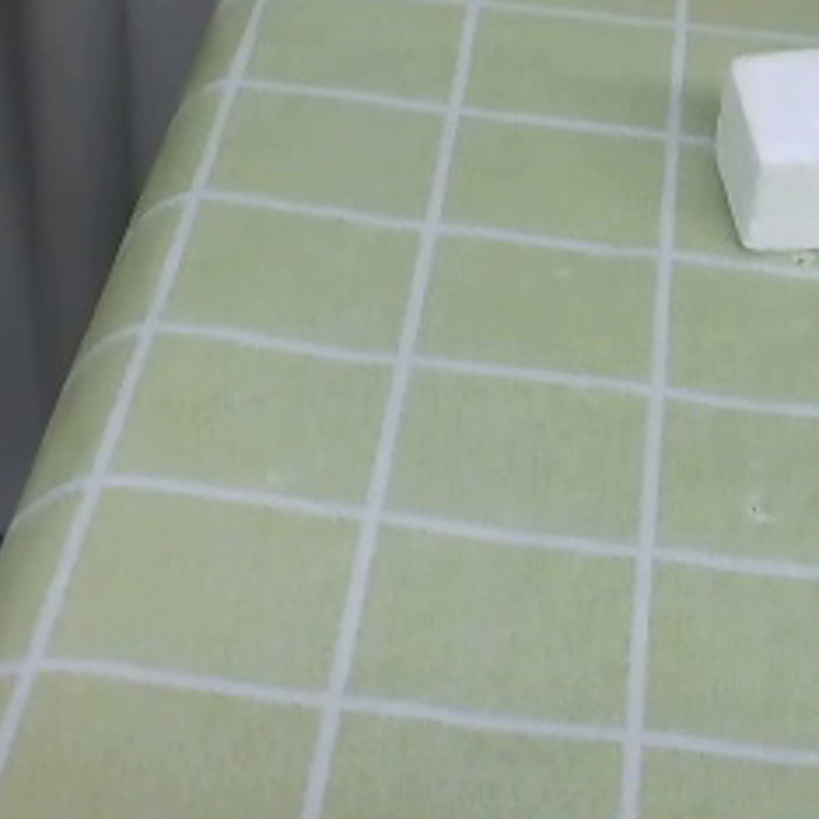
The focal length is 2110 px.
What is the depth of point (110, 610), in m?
0.342
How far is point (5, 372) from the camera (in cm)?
102.2
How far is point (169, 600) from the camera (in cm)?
34.4
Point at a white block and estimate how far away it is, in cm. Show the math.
Pixel: (813, 134)
Opposite edges: (817, 50), (817, 250)
Span in pixels = 250 − 50 = 200 px
Actual span ≈ 4.1 cm
Distance = focal length × actual span / span in pixels = 2110 × 4.1 / 200 = 43.3 cm
